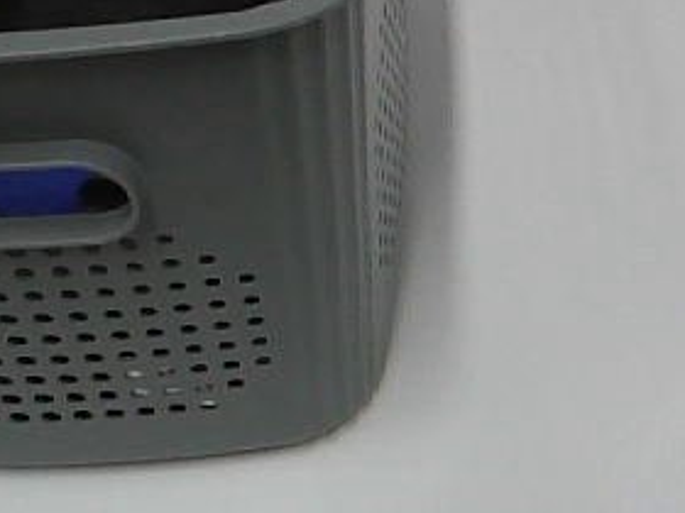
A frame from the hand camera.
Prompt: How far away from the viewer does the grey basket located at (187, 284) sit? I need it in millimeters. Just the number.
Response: 370

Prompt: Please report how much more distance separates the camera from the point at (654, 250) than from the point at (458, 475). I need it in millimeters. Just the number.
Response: 73

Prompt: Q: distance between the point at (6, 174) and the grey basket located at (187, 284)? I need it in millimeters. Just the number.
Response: 58

